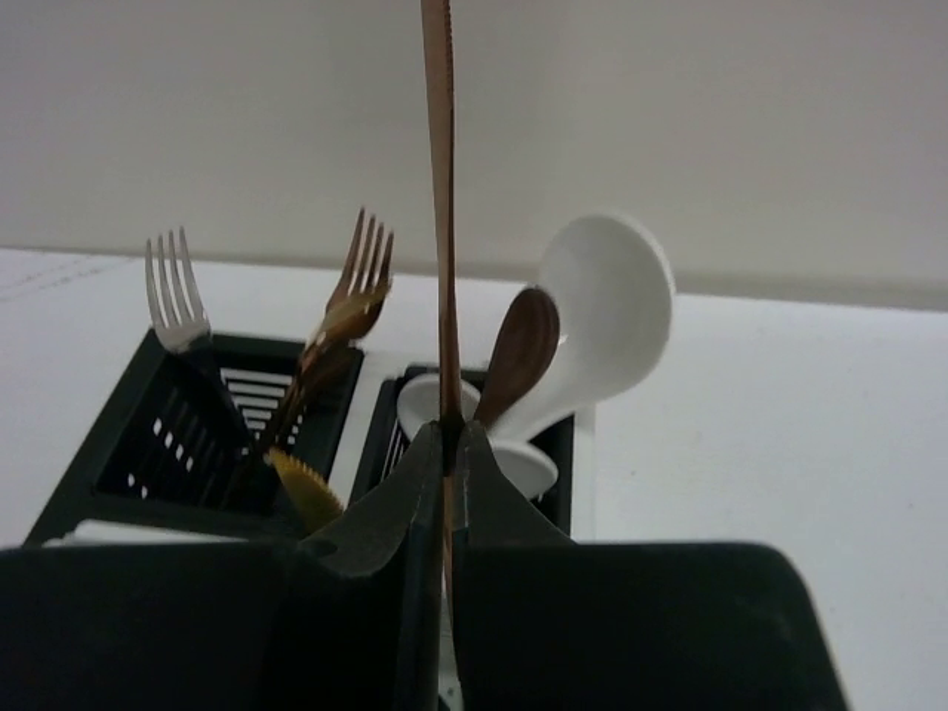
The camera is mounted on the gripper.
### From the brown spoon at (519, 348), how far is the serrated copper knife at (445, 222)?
11.5 centimeters

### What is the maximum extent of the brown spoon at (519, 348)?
5.6 centimeters

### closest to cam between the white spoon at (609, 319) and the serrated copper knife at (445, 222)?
The serrated copper knife

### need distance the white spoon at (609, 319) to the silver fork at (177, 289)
19.4 centimeters

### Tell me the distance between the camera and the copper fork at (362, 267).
25.3 centimeters

